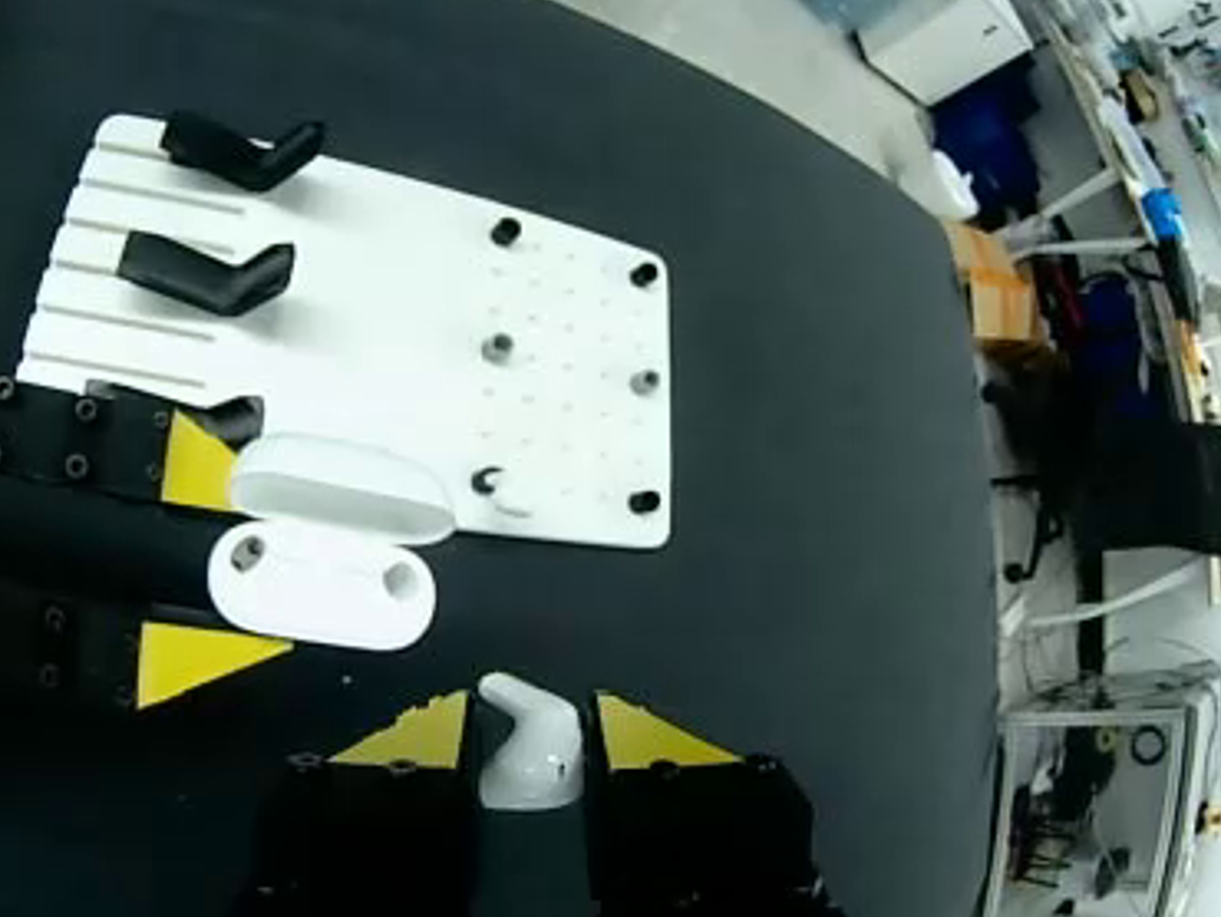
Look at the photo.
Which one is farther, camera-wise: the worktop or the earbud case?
The worktop sits farther back.

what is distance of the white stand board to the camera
It's roughly 32.8 cm from the lens.

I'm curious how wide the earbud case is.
Something like 4.1 cm.

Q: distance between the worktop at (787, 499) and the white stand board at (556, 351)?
I'd say 17.1 cm.

